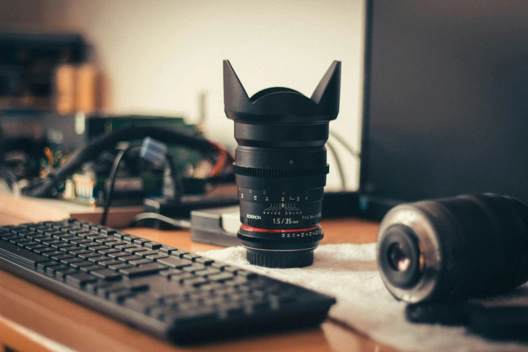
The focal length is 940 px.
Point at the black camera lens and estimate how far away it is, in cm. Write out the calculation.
Position in the image: (280, 167)
Opposite edges: (278, 266), (282, 88)
Size in pixels = √((282 - 278)² + (266 - 88)²) = 178 px
Physical size ≈ 15.2 cm
Depth = focal length · physical size / size in pixels = 940 · 15.2 / 178 = 80.3 cm
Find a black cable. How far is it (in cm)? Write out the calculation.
Position in the image: (110, 144)
Opposite edges: (22, 190), (210, 141)
Size in pixels = √((210 - 22)² + (190 - 141)²) = 194 px
Physical size ≈ 22.7 cm
Depth = focal length · physical size / size in pixels = 940 · 22.7 / 194 = 110.0 cm
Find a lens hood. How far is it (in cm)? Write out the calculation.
Position in the image: (282, 100)
Opposite edges: (224, 100), (338, 99)
Size in pixels = √((338 - 224)² + (100 - 99)²) = 114 px
Physical size ≈ 9.6 cm
Depth = focal length · physical size / size in pixels = 940 · 9.6 / 114 = 79.2 cm
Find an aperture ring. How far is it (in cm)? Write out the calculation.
Position in the image: (280, 172)
Opposite edges: (232, 171), (328, 172)
Size in pixels = √((328 - 232)² + (172 - 171)²) = 96 px
Physical size ≈ 8.1 cm
Depth = focal length · physical size / size in pixels = 940 · 8.1 / 96 = 79.3 cm
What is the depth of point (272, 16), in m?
1.321
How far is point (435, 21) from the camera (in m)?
0.957
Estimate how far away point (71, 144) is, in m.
1.279
